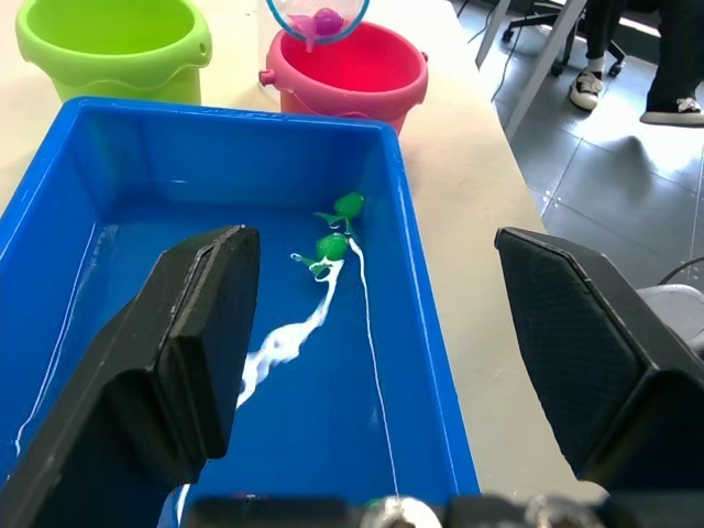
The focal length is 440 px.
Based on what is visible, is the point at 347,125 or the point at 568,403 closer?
the point at 568,403

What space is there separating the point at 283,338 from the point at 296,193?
0.099m

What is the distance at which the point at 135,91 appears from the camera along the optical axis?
0.894ft

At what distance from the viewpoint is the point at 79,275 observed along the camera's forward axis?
0.795ft

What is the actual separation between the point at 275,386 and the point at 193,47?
0.221 metres

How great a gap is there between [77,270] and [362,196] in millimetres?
175

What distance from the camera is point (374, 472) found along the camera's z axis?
0.208 m

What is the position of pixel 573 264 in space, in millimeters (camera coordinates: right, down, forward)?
(37, 1, 72)

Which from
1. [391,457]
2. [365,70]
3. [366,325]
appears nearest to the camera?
[391,457]

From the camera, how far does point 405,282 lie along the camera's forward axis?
209 mm

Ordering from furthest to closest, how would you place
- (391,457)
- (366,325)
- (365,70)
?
1. (365,70)
2. (366,325)
3. (391,457)

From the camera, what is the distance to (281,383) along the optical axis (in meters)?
0.229

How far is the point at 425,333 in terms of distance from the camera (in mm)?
186

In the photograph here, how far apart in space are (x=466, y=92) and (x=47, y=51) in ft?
1.362

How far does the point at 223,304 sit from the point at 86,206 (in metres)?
0.226

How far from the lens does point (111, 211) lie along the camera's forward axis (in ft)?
0.899

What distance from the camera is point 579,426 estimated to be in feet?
0.226

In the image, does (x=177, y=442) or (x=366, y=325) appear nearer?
(x=177, y=442)

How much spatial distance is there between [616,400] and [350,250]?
234mm

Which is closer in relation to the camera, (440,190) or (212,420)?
(212,420)

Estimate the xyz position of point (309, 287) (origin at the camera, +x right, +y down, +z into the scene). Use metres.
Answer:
(-0.025, 0.016, 0.268)

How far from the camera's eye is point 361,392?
0.762ft

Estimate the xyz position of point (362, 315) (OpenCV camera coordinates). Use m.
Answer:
(0.007, 0.032, 0.261)
